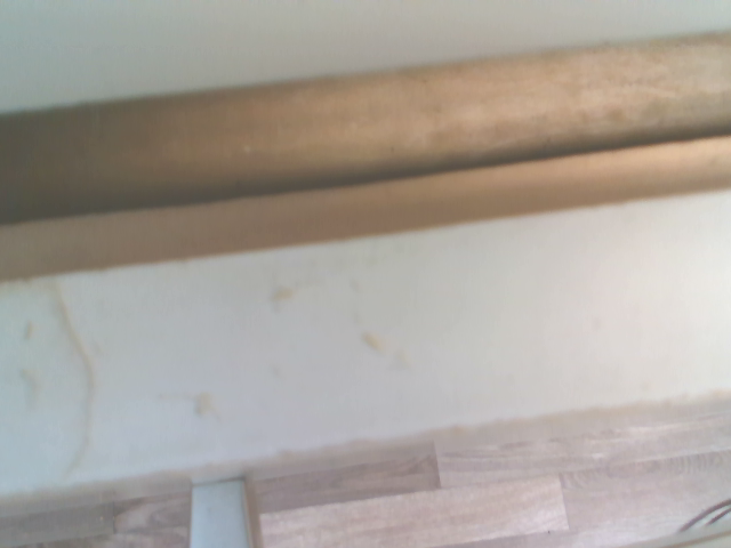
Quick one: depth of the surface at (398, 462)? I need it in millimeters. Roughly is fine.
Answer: 906
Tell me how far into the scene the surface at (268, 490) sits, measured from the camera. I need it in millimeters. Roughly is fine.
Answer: 892
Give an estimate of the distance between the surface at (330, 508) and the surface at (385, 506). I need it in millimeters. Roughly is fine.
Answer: 70
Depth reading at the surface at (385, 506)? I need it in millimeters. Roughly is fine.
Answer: 892
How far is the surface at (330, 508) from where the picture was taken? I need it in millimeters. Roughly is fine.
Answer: 889
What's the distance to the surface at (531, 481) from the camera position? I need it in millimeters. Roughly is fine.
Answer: 906
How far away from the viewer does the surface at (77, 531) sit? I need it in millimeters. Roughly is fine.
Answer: 873
